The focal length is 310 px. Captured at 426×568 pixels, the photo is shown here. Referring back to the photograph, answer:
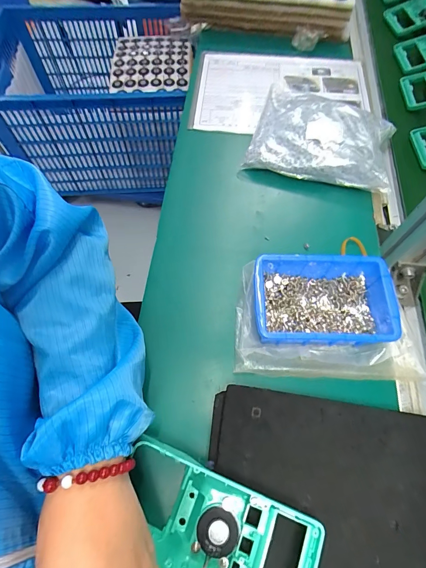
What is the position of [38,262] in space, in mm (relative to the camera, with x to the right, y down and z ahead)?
(-147, -18, 265)

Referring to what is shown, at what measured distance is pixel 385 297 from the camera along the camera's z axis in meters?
0.342

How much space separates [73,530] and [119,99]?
0.947 meters

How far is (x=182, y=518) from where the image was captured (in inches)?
11.26

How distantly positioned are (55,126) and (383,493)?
1.078 metres

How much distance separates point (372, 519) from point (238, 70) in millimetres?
688

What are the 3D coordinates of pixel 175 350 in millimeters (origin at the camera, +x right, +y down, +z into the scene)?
(-52, 91, 434)

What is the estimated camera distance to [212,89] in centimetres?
56.9

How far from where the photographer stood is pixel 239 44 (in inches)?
24.77

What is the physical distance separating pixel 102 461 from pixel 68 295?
0.133 meters

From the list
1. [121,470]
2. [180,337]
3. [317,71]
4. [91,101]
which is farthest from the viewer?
[91,101]

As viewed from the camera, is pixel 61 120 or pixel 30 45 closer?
pixel 61 120

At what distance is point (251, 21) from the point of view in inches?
23.46

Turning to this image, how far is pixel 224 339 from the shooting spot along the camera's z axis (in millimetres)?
440

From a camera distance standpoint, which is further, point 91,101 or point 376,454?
point 91,101

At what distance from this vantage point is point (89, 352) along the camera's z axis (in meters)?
0.260

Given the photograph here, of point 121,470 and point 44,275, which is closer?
point 121,470

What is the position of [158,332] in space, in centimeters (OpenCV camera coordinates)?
(-7.5, 6.6, 43.1)

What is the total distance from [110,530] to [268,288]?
0.266m

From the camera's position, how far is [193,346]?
0.438 m

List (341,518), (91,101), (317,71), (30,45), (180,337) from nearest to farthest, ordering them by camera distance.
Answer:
(341,518), (180,337), (317,71), (91,101), (30,45)

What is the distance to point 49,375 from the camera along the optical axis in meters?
0.244

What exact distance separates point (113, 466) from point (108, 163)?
1016 mm
